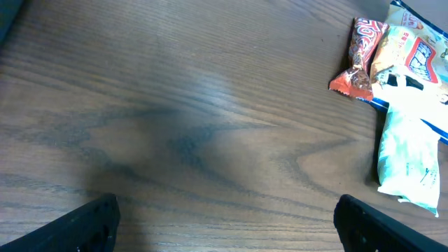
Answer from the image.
Prompt: left/right + up/down from the gripper's centerline to the yellow packet located at [413, 48]
In mm, please. Return JSON. Positive means left and down.
Response: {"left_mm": -282, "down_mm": -29}

Prompt: Checking: how far is the yellow packet located at [413, 48] from my camera right now? In mm, please. Return JSON.
Response: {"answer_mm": 338}

